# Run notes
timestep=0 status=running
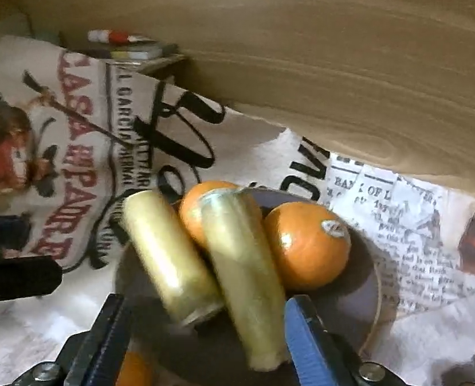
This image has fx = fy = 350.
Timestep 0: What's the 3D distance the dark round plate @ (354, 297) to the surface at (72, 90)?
30.2 cm
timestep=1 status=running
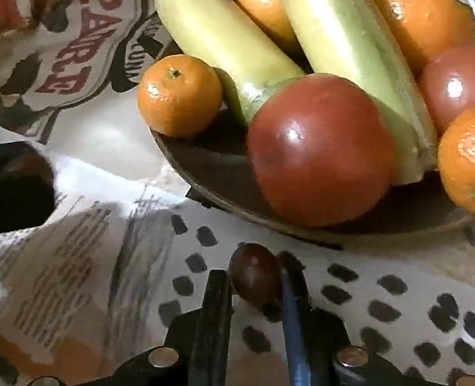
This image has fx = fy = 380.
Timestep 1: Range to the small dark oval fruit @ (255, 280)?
12.4 cm
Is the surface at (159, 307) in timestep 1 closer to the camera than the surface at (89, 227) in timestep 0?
Yep
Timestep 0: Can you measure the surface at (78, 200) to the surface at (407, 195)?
33.9 cm
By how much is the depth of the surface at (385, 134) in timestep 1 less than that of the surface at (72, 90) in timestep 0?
19.0 cm
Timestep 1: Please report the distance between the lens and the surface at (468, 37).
14.3 cm
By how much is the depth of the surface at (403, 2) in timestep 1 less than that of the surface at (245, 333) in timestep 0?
5.3 cm
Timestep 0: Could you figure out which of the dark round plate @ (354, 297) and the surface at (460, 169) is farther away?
The surface at (460, 169)
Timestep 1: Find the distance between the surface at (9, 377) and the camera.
11.9 cm
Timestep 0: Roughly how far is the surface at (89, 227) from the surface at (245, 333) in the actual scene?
18.8 cm
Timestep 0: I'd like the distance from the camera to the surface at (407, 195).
33.4 cm
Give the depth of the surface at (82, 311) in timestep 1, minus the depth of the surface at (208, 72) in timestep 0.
-23.9 cm
